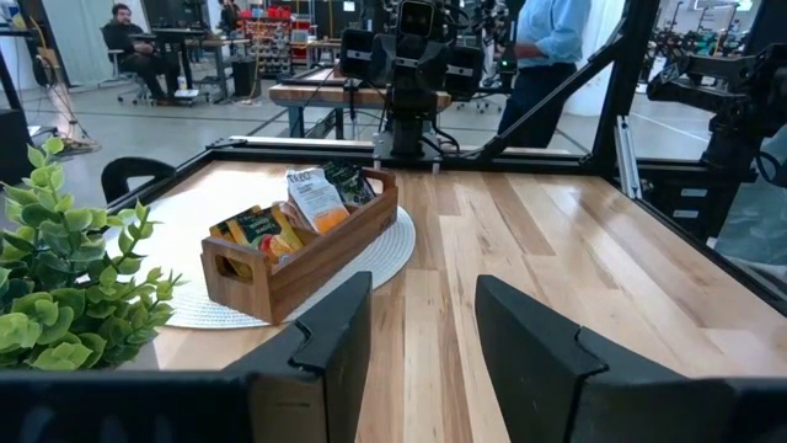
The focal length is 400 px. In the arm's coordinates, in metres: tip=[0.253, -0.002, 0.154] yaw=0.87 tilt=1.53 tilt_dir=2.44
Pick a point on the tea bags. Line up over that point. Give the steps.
Tea bags: at (316, 201)
Spot straight below the gripper: below the picture
Error right in the picture ~ -0.091 m
Error up in the picture ~ 0.299 m
Picture right, in the arm's axes = (cos(yaw), sin(yaw)) = (cos(0.87), sin(0.87)) = (0.645, 0.764)
Picture up, in the arm's axes = (-sin(yaw), cos(yaw)) = (-0.764, 0.645)
Move = error right * picture right + error up * picture up = -0.091 * (0.645, 0.764) + 0.299 * (-0.764, 0.645) = (-0.287, 0.123) m
New position = tip + move = (0.253, -0.002) + (-0.287, 0.123) = (-0.034, 0.121) m
Length of the move = sqrt((-0.287)**2 + 0.123**2) = 0.312 m
Already lined up (within 0.02 m)? 0.312 >= 0.02, so no
